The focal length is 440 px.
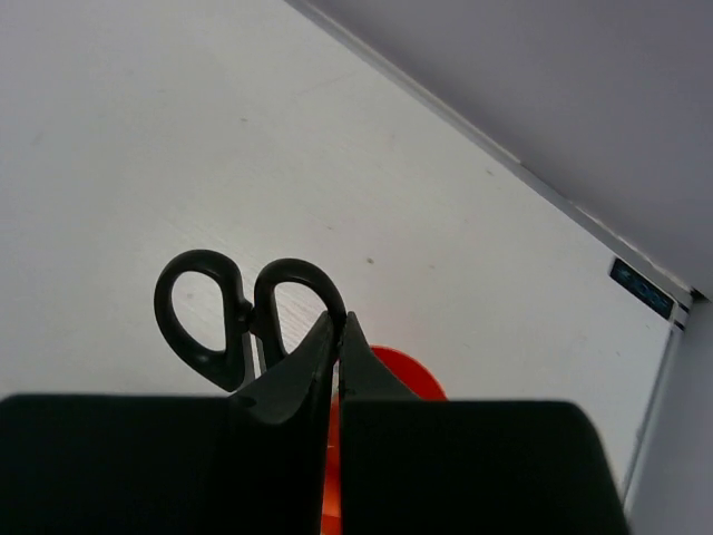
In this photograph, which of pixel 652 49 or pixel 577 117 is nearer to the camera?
pixel 652 49

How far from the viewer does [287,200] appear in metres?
0.47

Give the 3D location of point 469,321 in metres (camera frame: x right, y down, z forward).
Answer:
(0.128, 0.054, 0.495)

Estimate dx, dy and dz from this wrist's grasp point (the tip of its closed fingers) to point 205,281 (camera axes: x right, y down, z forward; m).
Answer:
(-0.142, -0.009, 0.277)

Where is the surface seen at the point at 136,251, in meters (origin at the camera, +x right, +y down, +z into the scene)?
(-0.210, -0.022, 0.414)

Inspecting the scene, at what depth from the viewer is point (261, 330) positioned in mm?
153

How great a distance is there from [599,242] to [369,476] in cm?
63.9

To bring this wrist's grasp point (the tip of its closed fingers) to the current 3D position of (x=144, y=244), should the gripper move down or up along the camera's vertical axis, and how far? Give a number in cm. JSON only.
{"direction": "up", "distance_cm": 4.5}

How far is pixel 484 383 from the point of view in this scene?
1.578 feet

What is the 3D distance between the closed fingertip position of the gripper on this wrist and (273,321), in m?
0.02

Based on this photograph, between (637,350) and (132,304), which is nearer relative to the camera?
(132,304)

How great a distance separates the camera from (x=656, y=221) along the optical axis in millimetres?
557

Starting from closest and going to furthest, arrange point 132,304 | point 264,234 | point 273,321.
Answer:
1. point 273,321
2. point 132,304
3. point 264,234

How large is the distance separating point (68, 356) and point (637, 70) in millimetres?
595

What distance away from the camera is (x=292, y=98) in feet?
1.65

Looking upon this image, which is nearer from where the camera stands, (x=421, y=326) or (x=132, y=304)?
(x=132, y=304)

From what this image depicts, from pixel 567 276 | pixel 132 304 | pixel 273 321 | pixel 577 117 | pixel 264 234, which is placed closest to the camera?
pixel 273 321

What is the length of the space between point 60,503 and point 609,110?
1.862ft

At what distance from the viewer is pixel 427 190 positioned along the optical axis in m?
0.52

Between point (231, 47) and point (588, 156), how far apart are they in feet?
1.47

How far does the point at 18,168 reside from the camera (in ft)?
1.32

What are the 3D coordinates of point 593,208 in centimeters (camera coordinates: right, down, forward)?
(32.4, -8.9, 59.4)

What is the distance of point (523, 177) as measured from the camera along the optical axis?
57.2cm

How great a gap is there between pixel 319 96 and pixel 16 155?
1.023 feet

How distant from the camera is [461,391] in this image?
0.47 metres

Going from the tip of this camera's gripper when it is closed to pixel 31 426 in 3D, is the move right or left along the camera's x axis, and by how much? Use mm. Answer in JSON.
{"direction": "left", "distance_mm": 18}

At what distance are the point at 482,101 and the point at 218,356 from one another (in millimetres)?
511
